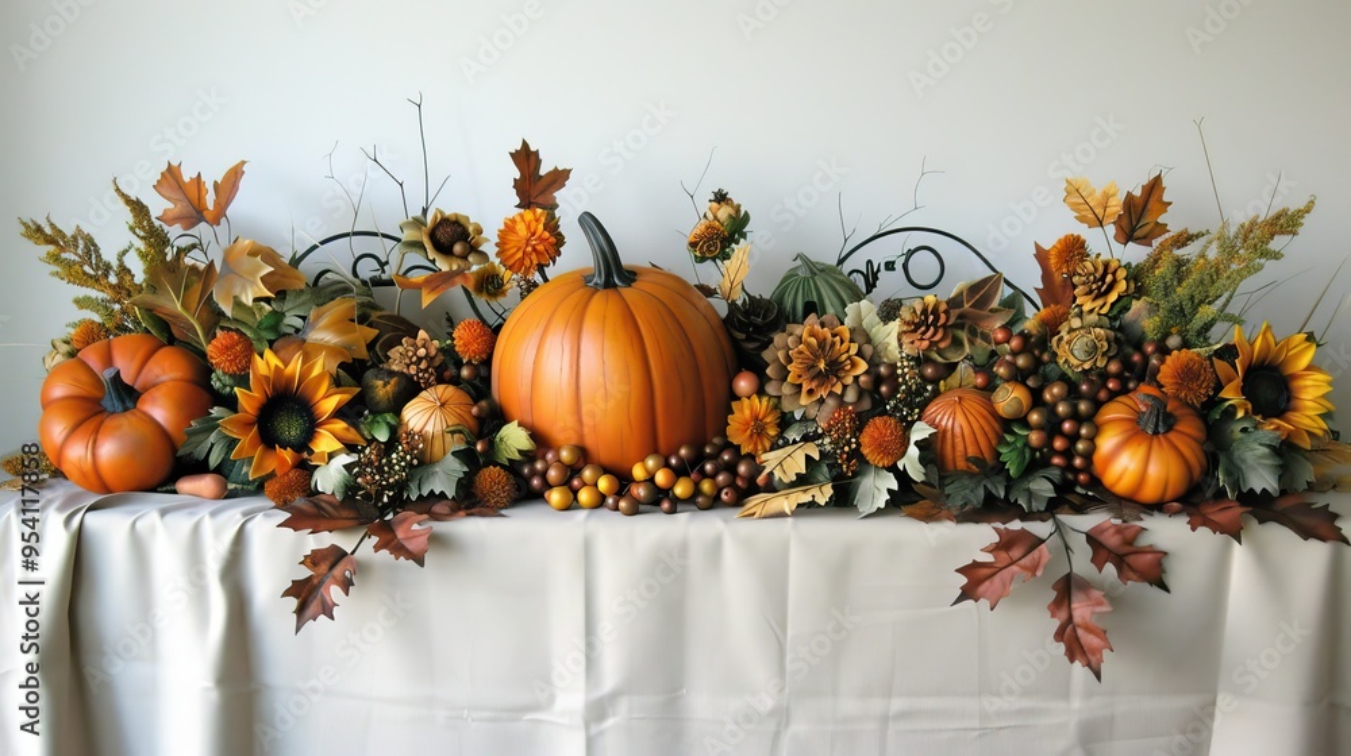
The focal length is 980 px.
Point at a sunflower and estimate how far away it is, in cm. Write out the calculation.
Position in the image: (288, 415)
Opposite edges: (231, 455), (355, 388)
Apparent size = sqrt((355 - 231)**2 + (455 - 388)**2) = 141 px
Actual size ~ 16.6 cm
Depth = focal length * actual size / apparent size = 980 * 16.6 / 141 = 115.4 cm
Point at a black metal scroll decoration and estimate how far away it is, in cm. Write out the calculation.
Position in the image: (908, 255)
Opposite edges: (838, 258), (1035, 301)
Apparent size = sqrt((1035 - 838)**2 + (301 - 258)**2) = 202 px
Actual size ~ 28.8 cm
Depth = focal length * actual size / apparent size = 980 * 28.8 / 202 = 139.7 cm
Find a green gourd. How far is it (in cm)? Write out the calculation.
Position in the image: (815, 290)
Opposite edges: (769, 296), (861, 289)
Apparent size = sqrt((861 - 769)**2 + (296 - 289)**2) = 92 px
Actual size ~ 11.9 cm
Depth = focal length * actual size / apparent size = 980 * 11.9 / 92 = 126.8 cm
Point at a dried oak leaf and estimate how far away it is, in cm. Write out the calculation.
Position in the image: (1080, 621)
Opposite edges: (1069, 573), (1099, 681)
Apparent size = sqrt((1099 - 1069)**2 + (681 - 573)**2) = 112 px
Actual size ~ 11.4 cm
Depth = focal length * actual size / apparent size = 980 * 11.4 / 112 = 99.8 cm
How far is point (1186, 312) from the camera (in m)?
1.150
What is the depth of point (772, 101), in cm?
140.4
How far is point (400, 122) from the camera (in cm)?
141.9
